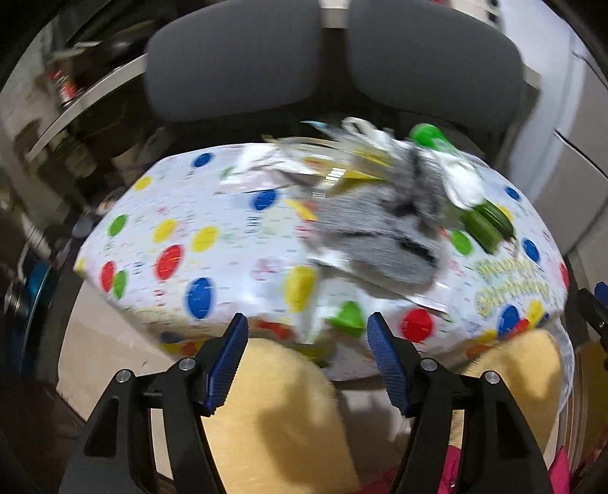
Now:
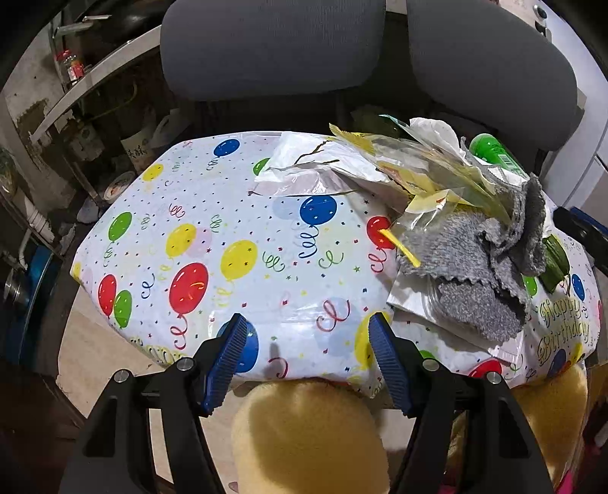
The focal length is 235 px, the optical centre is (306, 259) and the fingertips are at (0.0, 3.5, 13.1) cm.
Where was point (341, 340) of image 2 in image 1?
[274, 288]
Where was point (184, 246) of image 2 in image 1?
[166, 234]
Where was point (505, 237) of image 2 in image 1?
[399, 195]
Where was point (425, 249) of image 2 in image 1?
[328, 213]
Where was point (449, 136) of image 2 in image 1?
[365, 128]
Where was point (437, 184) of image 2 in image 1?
[348, 166]
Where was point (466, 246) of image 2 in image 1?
[367, 208]
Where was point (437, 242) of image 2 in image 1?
[340, 207]
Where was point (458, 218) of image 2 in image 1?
[361, 188]
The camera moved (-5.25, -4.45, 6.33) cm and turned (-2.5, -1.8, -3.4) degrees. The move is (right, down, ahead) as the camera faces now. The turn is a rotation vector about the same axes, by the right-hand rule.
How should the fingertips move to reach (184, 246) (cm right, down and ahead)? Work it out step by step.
In image 1: (166, 234)
Lens distortion: too large to triangulate
Estimated depth: about 22.6 cm
Right of the camera: about -13.1 cm
Down from the camera: about -1.4 cm
Offset = (right, down, depth) - fingertips = (-13.1, -1.4, 22.6) - (0.0, 3.5, 13.1) = (-13.1, -4.9, 9.5) cm
Would the fingertips close on that exact spot? no
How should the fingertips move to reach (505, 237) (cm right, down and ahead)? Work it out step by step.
In image 1: (399, 195)
Lens distortion: too large to triangulate
Estimated depth: about 11.9 cm
Right of the camera: about 13.8 cm
Down from the camera: about -1.5 cm
Offset = (right, down, depth) - fingertips = (13.8, -1.5, 11.9) - (0.0, 3.5, 13.1) = (13.8, -5.0, -1.2) cm
Would the fingertips close on that exact spot? no
